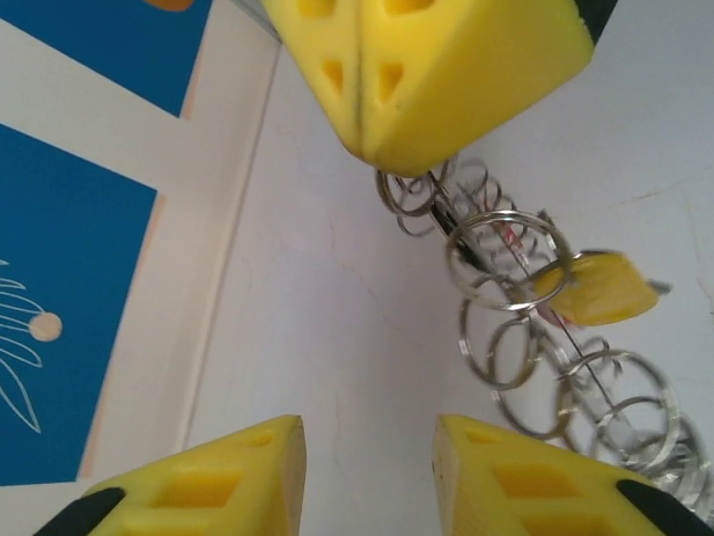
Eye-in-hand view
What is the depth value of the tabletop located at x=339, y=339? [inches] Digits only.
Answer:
21.3
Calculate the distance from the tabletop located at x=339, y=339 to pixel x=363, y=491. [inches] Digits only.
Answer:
6.5
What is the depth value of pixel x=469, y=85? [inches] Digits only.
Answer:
2.7
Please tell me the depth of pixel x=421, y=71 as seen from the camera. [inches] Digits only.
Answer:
2.5
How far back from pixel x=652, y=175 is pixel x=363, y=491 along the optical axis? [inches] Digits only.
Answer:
3.7
